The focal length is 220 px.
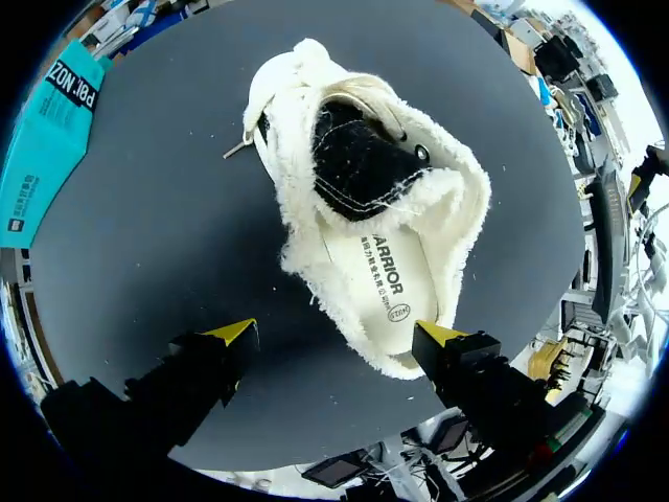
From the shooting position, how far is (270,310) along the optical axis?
15.9cm

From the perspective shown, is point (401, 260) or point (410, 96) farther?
point (410, 96)

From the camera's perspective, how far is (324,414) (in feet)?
0.529

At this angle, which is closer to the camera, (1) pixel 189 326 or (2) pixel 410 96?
(1) pixel 189 326

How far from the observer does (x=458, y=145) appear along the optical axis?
0.075 meters

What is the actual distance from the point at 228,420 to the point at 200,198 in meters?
0.214

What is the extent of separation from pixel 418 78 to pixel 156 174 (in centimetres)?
29.3

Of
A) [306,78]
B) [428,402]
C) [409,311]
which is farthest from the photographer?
[428,402]

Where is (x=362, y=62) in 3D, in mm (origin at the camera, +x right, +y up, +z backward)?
(28, 200, -179)

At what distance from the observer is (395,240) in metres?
0.146

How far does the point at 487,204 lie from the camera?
0.076 meters

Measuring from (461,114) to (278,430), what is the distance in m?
0.392

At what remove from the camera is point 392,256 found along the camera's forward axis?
145 millimetres

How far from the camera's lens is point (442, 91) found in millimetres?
192

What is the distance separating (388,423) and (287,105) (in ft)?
0.897

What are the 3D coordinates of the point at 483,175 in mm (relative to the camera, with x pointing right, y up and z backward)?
(59, 28, -72)

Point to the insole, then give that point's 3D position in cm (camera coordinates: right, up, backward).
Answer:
[383,278], at (3.1, -2.2, -14.5)

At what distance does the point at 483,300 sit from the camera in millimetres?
186
